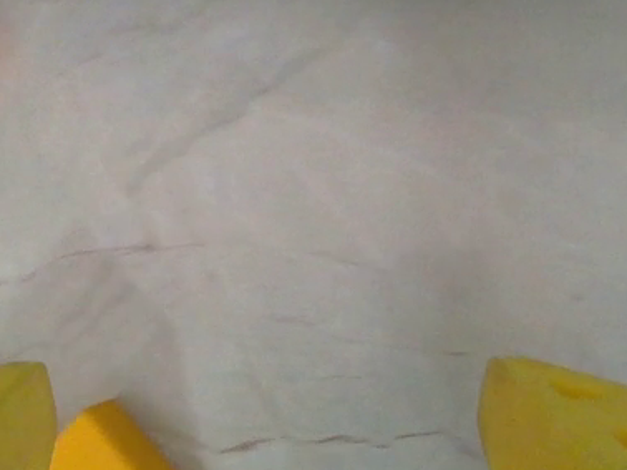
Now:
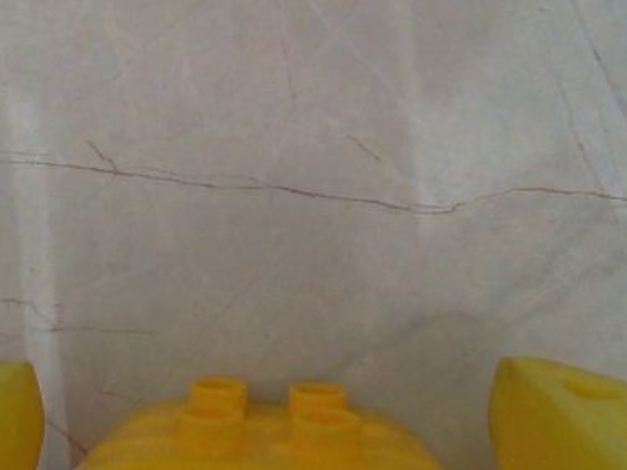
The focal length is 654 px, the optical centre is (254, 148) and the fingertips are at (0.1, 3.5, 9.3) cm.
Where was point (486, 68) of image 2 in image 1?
[40, 182]
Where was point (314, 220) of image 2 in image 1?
out of view
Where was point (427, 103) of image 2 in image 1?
[9, 212]
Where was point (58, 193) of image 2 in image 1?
out of view
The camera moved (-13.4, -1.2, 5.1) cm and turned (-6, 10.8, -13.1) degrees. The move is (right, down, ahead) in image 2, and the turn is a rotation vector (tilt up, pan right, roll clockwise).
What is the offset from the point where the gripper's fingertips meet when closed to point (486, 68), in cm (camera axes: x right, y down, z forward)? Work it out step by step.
Same point in image 1: (40, 182)
Lens distortion: small
With the camera's turn undone = (40, 182) rotated by (6, -10.8, 13.1) degrees = (-102, 45)
Parallax in x = -102 - 486 = -588 px
Pixels from centre = -102 - 254 = -356 px
Depth = (focal length * move right - pixels from centre * move ahead) / parallax = (654 * (-13.4) - (-356) * 5.1) / (-588) = (-8763.6 - (-1815.6)) / (-588) = -6948 / (-588) = 11.8 cm
Right of the camera = (x - centre x) * depth / focal length = (486 - 254) * 11.8 / 654 = 4.2 cm
Down from the camera = (y - centre y) * depth / focal length = (68 - 148) * 11.8 / 654 = -1.4 cm
From the fingertips = (right, down, depth) - fingertips = (4.2, -1.4, 11.8) - (0.1, 3.5, 9.3) = (4.1, -4.9, 2.5) cm
Would closing now pinch that exact spot? no
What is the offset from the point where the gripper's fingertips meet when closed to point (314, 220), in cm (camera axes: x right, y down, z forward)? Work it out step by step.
Same point in image 1: out of view, so can't triangulate
Estimated depth ~ 11.5 cm
Right of the camera = (x - centre x) * depth / focal length = (314 - 254) * 11.5 / 654 = 1.1 cm
Down from the camera = (y - centre y) * depth / focal length = (220 - 148) * 11.5 / 654 = 1.3 cm
From the fingertips = (right, down, depth) - fingertips = (1.1, 1.3, 11.5) - (0.1, 3.5, 9.3) = (1.0, -2.2, 2.2) cm
Would closing now pinch that exact spot? no
